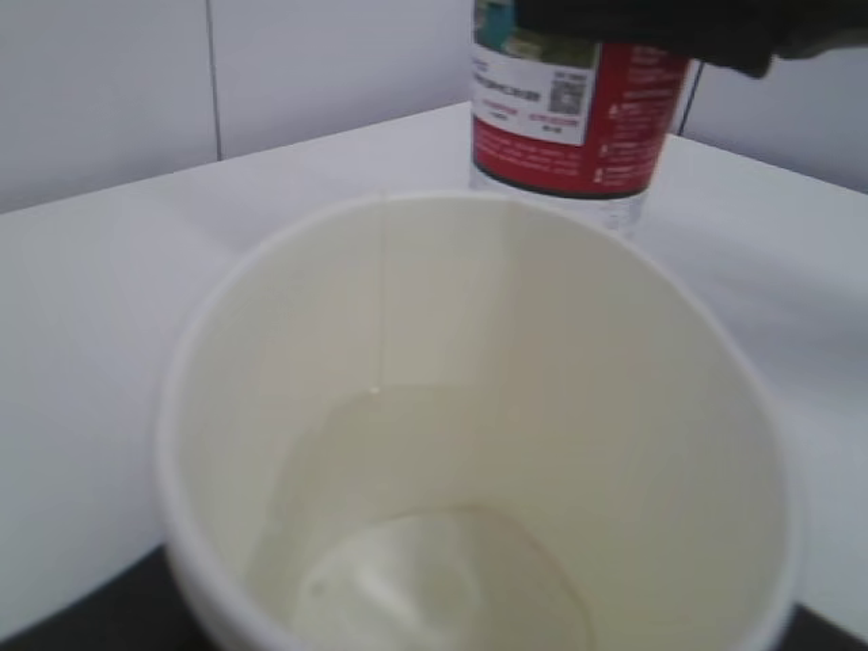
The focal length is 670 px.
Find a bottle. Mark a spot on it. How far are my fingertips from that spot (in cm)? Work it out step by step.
Where the fingertips would meet: pixel (449, 500), depth ≈ 12.0 cm
Bottle: pixel (571, 111), depth ≈ 20.7 cm
Forward = object depth − fingertip depth = 20.7 − 12.0 = 8.7 cm
Right of the fingertips ≈ 4.0 cm
Down from the fingertips ≈ -9.4 cm
Total distance = √(forward² + right² + down²) = √(8.7² + 4.0² + (-9.4)²) = 13.4 cm
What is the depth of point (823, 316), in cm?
35.6
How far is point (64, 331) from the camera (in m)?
0.267
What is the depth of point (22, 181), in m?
0.360
